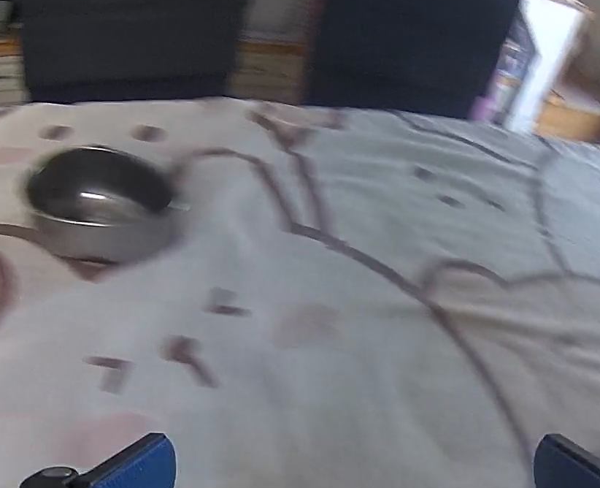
### Which is nearer in depth, the steel bowl at (103, 207) or the spot at pixel (188, 111)?
the steel bowl at (103, 207)

### Find the depth of the spot at pixel (157, 322). Spell it out.
thirty-three centimetres

### What distance is the bear-print tablecloth at (357, 305) from the camera at? Spell it out.
thirty-eight centimetres

